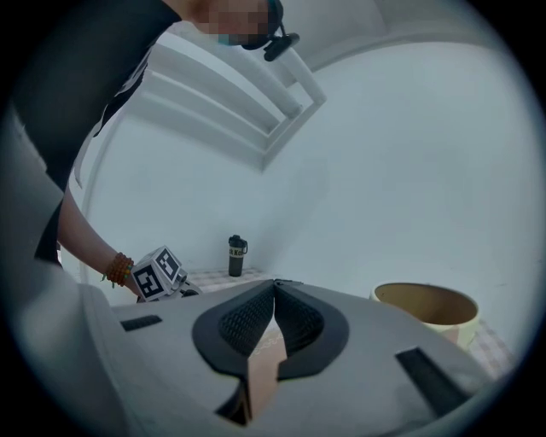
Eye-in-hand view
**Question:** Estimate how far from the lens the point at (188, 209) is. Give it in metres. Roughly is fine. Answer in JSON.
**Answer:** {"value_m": 0.60}

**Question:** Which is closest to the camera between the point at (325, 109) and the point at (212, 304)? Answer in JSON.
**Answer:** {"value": "point at (212, 304)"}

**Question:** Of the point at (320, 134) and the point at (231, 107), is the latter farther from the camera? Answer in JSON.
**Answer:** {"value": true}

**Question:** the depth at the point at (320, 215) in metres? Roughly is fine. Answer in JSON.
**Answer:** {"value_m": 0.57}

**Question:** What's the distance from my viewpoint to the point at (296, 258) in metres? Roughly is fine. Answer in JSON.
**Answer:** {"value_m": 0.61}

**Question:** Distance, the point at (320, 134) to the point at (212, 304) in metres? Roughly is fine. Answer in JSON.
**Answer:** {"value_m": 0.83}

